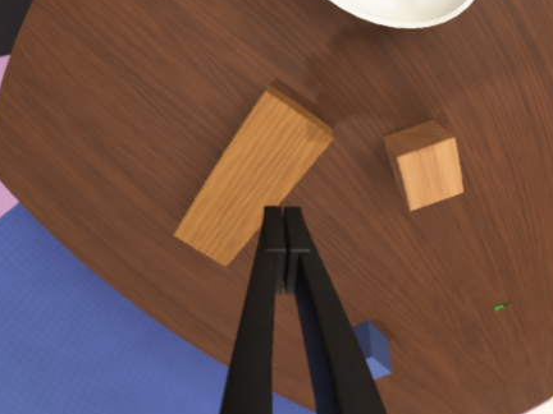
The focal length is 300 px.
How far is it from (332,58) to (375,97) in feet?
0.143

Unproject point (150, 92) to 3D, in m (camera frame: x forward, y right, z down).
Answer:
(0.222, -0.102, -0.094)

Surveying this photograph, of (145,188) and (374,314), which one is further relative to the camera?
(374,314)

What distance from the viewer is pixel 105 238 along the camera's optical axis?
1.022ft

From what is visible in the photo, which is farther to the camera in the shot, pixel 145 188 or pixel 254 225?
pixel 145 188

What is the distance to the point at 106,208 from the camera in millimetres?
289

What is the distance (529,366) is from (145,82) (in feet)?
2.430

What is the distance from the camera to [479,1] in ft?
0.513

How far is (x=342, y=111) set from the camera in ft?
0.714

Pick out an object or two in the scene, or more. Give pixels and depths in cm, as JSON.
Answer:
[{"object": "cube", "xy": [374, 349], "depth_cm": 30.2}, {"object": "block", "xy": [254, 175], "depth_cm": 22.1}]

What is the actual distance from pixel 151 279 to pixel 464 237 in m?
0.347

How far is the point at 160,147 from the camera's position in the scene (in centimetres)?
24.7

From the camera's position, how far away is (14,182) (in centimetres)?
28.7

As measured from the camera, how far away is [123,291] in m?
0.358

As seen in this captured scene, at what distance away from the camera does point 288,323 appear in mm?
348

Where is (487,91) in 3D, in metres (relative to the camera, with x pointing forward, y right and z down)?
(0.191, 0.169, -0.092)

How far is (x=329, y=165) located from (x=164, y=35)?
0.167 m
